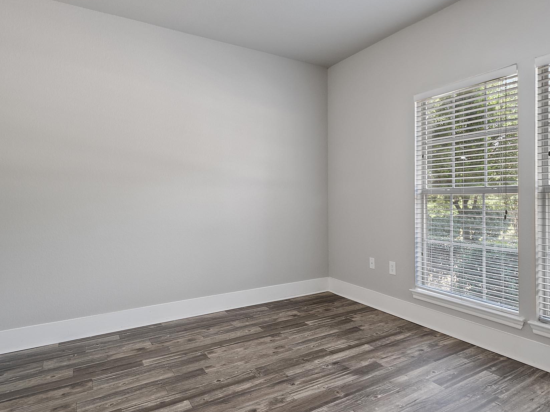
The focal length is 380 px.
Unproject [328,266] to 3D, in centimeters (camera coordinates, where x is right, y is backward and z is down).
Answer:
(67, -457, 72)

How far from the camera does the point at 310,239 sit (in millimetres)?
4436

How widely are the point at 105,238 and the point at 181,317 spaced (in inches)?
39.2

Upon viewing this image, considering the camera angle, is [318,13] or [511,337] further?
[318,13]

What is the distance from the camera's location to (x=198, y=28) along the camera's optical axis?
3.50m

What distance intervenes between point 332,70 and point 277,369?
332 cm

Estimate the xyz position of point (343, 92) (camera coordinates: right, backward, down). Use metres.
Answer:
(0.80, -4.20, -1.31)

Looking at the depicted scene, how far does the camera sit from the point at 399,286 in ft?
11.5

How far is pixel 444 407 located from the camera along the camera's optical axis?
6.63 feet

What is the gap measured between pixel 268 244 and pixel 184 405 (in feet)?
6.93

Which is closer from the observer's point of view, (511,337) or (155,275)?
(511,337)

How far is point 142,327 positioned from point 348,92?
312 centimetres

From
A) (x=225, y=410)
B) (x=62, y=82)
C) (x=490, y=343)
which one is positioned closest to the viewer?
(x=225, y=410)

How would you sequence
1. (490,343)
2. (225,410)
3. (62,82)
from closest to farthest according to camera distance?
(225,410), (490,343), (62,82)

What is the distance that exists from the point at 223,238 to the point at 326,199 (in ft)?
4.47

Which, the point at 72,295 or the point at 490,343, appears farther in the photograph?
the point at 72,295

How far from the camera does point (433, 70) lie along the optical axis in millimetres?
3033

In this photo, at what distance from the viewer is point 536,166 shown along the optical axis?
91.1 inches

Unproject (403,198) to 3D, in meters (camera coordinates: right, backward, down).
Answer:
(1.21, -3.41, -0.07)

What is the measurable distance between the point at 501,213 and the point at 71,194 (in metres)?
3.36

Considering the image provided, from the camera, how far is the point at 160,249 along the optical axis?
3.61 meters

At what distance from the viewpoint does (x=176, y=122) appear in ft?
11.9

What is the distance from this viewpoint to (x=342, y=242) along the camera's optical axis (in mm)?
4307
